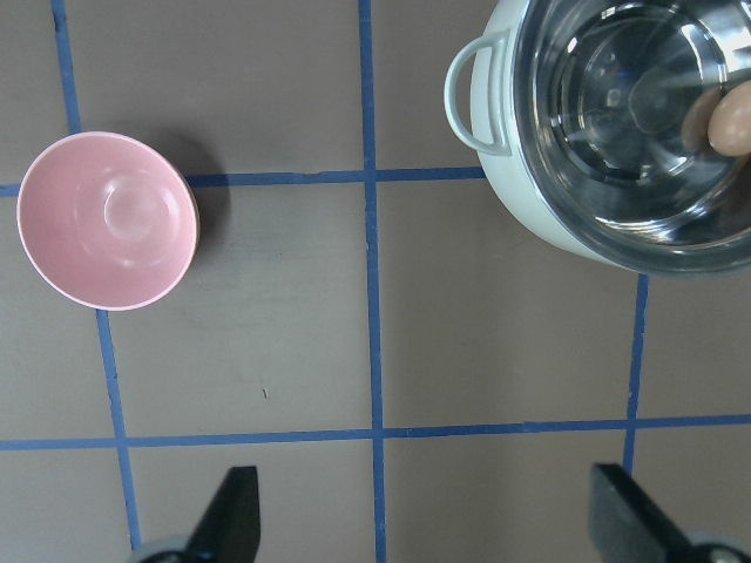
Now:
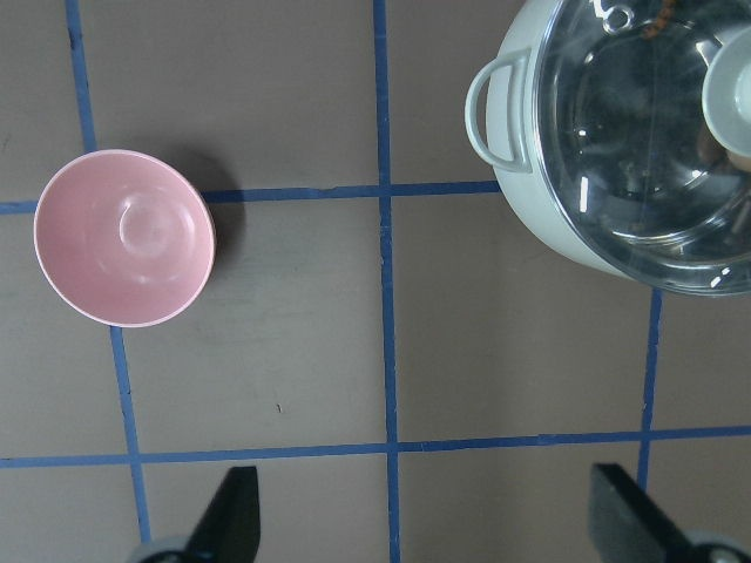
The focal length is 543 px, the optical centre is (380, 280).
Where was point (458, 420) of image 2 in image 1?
[443, 407]
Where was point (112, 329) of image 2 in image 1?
[98, 312]
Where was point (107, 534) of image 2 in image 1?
[94, 517]
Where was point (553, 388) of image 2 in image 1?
[538, 376]
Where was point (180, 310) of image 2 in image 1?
[163, 293]
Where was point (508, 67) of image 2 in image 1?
[488, 49]
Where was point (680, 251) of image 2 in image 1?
[667, 237]
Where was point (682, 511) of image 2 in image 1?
[667, 500]
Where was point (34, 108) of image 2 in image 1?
[19, 91]
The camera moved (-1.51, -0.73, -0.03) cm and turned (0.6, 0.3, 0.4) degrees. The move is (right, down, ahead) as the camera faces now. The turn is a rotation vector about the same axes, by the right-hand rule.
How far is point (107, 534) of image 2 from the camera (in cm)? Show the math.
Match in image 1: (94, 517)
Lens distortion: small
Corrected for the turn = (94, 517) rotated by (-0.6, -0.3, -0.4) degrees = (91, 526)
Shift in x = 91 - 107 = -16 px
Pixels from centre = 91 - 380 = -289 px
Depth = (focal length * move right - pixels from centre * move ahead) / shift = (543 * (-1.51) - (-289) * (-0.03)) / (-16) = (-819.93 - 8.67) / (-16) = -828.6 / (-16) = 51.8 cm
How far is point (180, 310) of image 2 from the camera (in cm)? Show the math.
Match in image 1: (163, 293)
Lens distortion: small
Corrected for the turn = (163, 293) rotated by (-0.6, -0.3, -0.4) degrees = (160, 300)
Shift in x = 160 - 180 = -20 px
Pixels from centre = 160 - 380 = -220 px
Depth = (focal length * move right - pixels from centre * move ahead) / shift = (543 * (-1.51) - (-220) * (-0.03)) / (-20) = (-819.93 - 6.6) / (-20) = -826.53 / (-20) = 41.3 cm
